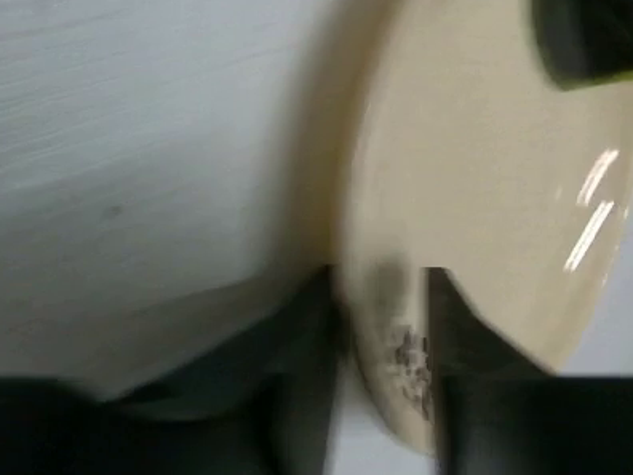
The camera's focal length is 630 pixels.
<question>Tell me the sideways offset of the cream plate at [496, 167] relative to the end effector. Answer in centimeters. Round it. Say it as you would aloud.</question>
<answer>Right by three centimetres.</answer>
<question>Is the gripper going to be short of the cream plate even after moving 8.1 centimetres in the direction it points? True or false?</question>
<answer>False.</answer>
